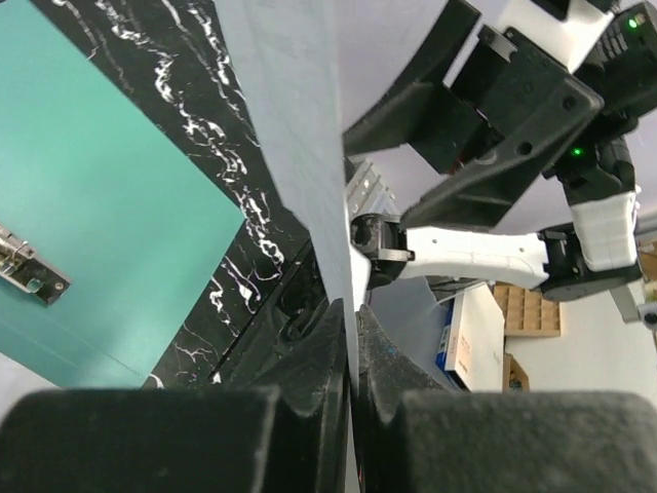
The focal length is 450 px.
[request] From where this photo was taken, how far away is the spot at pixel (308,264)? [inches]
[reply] Around 24.6 inches
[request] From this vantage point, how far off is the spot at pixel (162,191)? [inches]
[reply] Around 19.4 inches
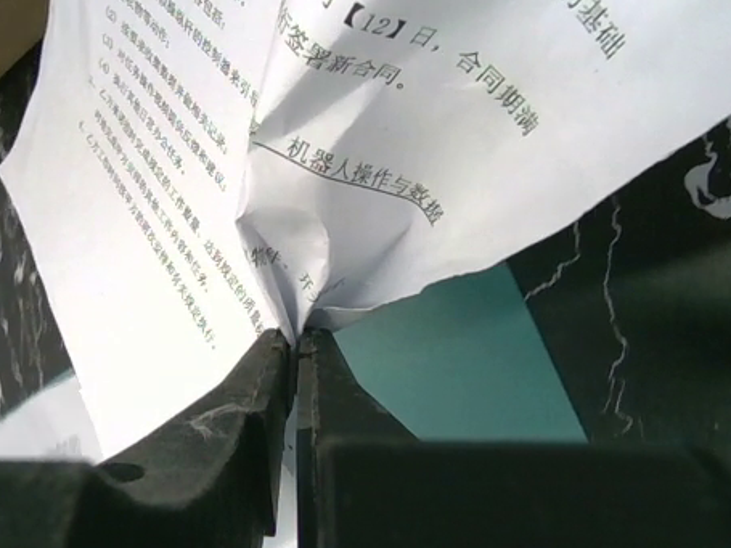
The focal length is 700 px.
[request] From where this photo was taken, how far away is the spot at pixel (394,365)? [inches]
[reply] Around 10.2 inches
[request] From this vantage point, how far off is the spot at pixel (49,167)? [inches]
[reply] Around 9.2 inches
